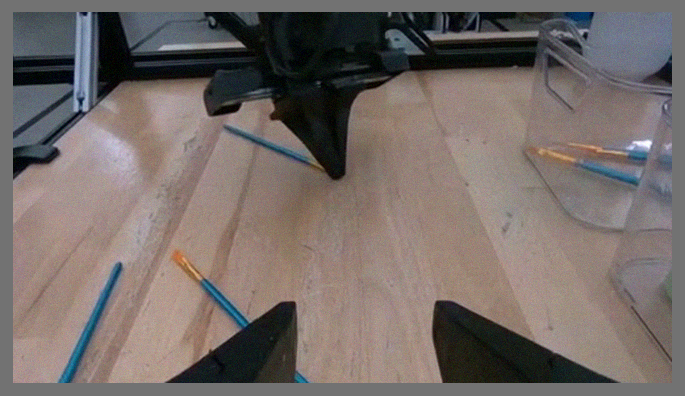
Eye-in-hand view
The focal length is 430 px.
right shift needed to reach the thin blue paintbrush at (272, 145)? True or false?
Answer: False.
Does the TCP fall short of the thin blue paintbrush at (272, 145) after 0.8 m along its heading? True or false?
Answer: False.
